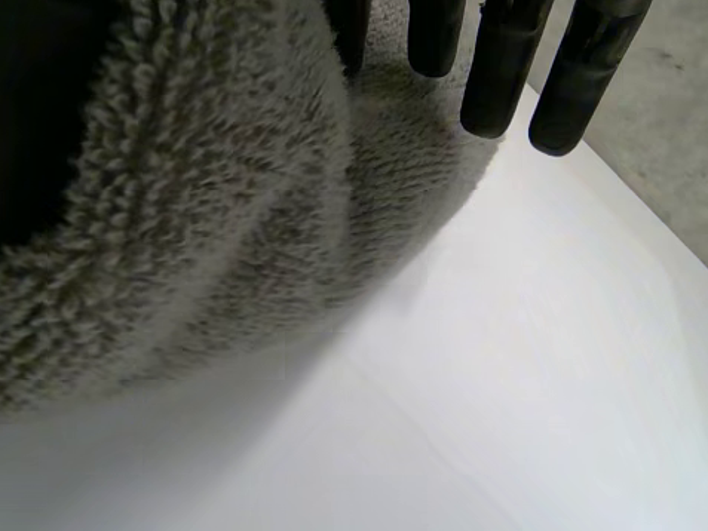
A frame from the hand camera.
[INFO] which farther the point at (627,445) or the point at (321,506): The point at (627,445).
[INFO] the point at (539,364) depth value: 9.4 inches.
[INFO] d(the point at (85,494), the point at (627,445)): 8.7 inches.
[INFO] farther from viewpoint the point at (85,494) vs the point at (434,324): The point at (434,324).
